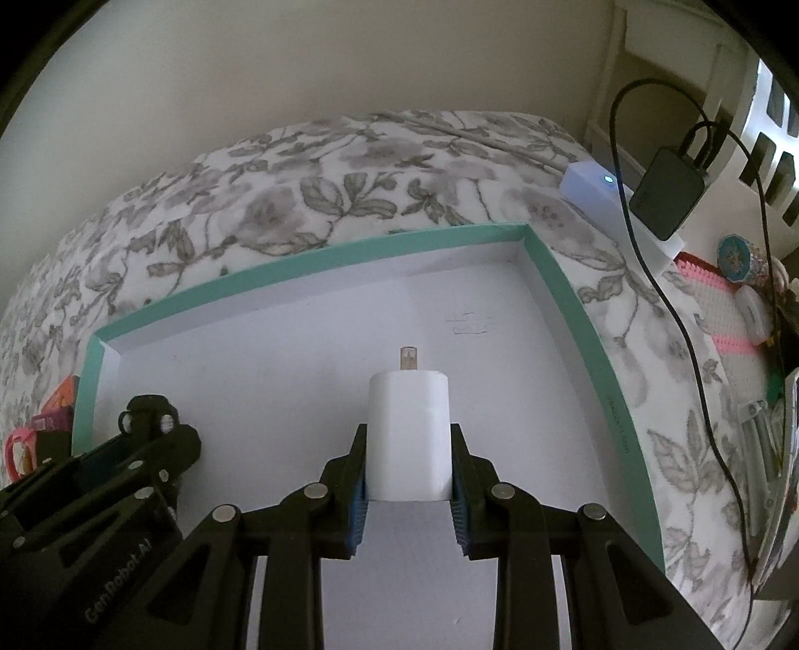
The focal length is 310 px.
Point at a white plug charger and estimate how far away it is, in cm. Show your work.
Pixel: (408, 440)
Edge pixels: (367, 424), (450, 424)
Span in pixels = 450 - 367 = 83 px
Actual span ≈ 2.6 cm
Distance from the camera = focal length × actual span / span in pixels = 310 × 2.6 / 83 = 9.7 cm
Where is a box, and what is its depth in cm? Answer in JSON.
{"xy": [574, 301], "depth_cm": 13.3}
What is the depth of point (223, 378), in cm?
14.6
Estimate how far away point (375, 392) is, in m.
0.099
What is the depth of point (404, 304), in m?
0.164
